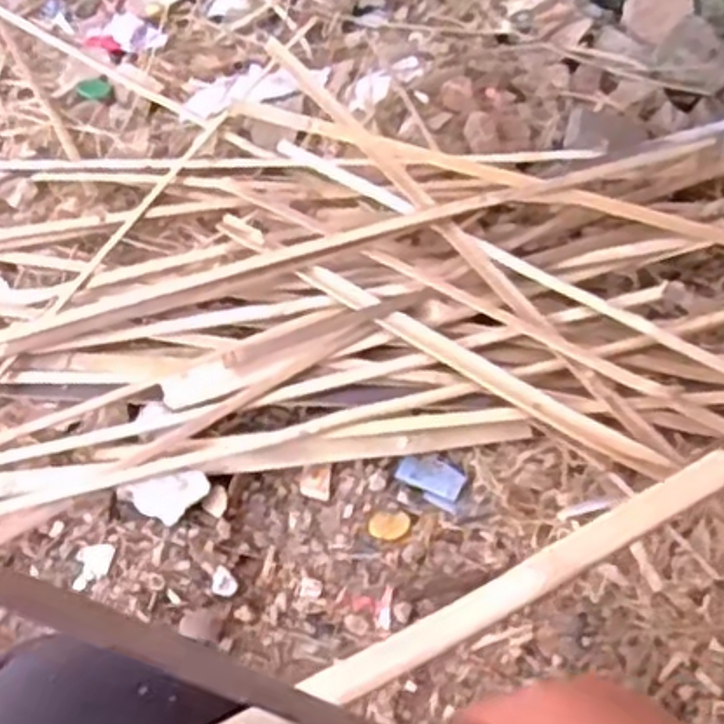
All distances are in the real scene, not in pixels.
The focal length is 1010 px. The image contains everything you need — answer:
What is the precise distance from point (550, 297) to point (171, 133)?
0.533m

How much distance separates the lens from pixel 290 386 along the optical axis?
3.211ft

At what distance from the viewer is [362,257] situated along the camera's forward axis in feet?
3.411

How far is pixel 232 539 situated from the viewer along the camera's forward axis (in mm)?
931

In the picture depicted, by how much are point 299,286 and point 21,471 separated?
0.328 meters

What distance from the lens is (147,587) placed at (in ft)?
2.926

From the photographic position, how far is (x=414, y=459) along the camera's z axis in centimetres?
98.2

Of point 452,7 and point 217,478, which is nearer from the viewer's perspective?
point 217,478

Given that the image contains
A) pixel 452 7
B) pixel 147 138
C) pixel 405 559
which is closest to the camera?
pixel 405 559

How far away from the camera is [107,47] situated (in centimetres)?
134.3

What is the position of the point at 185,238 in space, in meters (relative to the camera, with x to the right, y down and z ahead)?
(-0.197, -0.137, 1.130)

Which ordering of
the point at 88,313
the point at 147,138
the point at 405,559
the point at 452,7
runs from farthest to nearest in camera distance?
1. the point at 452,7
2. the point at 147,138
3. the point at 88,313
4. the point at 405,559

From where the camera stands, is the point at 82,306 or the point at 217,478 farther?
the point at 82,306

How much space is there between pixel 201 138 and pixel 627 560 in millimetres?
676

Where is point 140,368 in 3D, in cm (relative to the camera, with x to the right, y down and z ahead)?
(-22.0, 0.7, 99.3)

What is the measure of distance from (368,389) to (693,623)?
35.4 centimetres

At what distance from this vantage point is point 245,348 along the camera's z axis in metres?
0.981

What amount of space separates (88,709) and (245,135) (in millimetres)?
930

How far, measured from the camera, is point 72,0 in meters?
1.417

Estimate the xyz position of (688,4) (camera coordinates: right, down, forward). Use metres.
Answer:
(0.402, -0.441, 1.331)

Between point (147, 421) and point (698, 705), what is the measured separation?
1.809ft

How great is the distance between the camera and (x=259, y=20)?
4.614 ft

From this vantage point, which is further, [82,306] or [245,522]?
[82,306]
